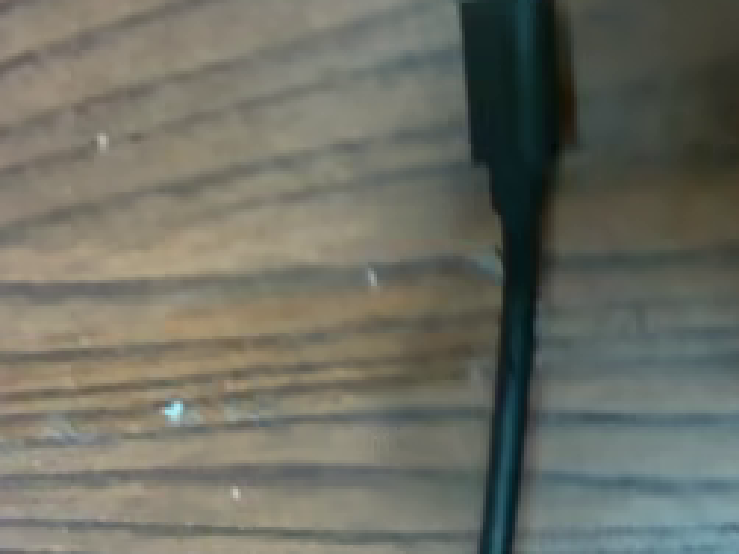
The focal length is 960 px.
Pixel (384, 446) has a depth from the camera of 14.2 centimetres.
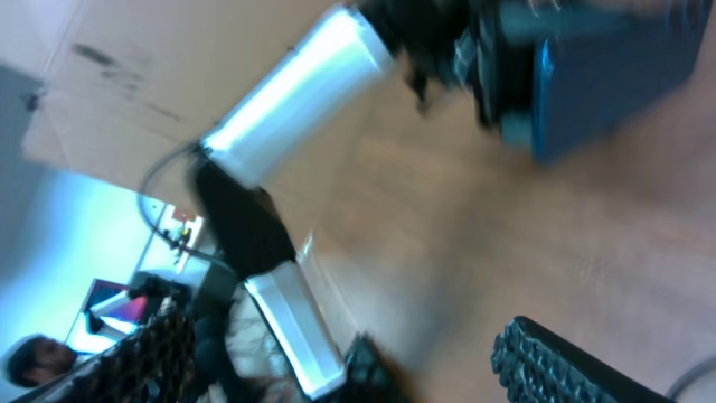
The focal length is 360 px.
Pixel (57, 200) has a depth from the camera of 296.1 centimetres.
